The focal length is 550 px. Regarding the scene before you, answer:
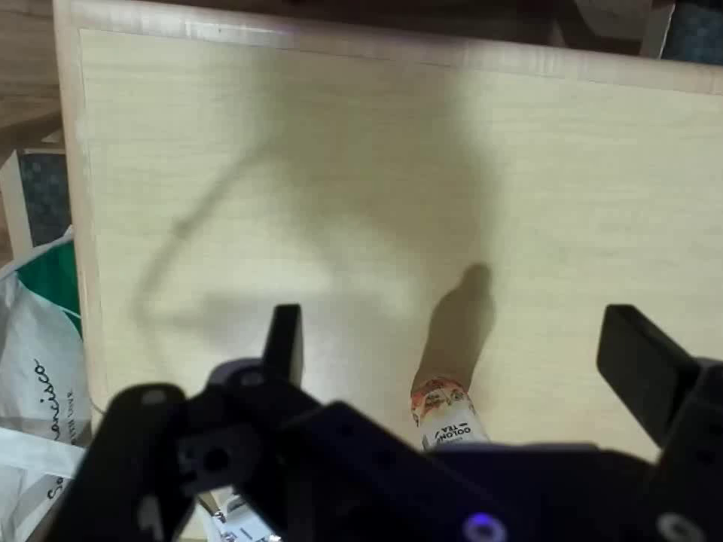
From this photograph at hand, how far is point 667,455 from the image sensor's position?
87 mm

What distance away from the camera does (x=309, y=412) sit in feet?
0.32

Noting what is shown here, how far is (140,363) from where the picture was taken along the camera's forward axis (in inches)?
22.70

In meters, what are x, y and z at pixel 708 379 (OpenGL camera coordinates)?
(0.074, -0.023, -0.119)

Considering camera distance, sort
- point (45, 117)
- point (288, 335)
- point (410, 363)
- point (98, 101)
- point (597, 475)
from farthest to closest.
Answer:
point (45, 117) → point (410, 363) → point (98, 101) → point (288, 335) → point (597, 475)

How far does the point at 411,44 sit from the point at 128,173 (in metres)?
0.28

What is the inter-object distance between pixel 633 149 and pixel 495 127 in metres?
0.14

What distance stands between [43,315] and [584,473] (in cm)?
66.4

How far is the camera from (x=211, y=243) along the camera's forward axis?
537mm

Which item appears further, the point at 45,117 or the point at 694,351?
the point at 45,117

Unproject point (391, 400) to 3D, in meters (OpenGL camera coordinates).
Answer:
(0.034, -0.149, -0.633)

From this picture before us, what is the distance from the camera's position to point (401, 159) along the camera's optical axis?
527 millimetres

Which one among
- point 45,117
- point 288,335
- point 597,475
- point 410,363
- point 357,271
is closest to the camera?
point 597,475

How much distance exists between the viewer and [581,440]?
2.264 feet

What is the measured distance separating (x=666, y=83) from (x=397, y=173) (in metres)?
0.26

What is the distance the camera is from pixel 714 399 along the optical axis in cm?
10.9

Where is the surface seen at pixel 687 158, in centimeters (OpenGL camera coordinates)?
(32.2, 11.1, -55.3)

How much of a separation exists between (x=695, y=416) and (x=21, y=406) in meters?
0.66

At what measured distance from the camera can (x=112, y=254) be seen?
52.9cm

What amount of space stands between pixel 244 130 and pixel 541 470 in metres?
0.46

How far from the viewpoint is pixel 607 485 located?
0.09m

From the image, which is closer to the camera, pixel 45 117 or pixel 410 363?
pixel 410 363

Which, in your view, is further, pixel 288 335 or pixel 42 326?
pixel 42 326
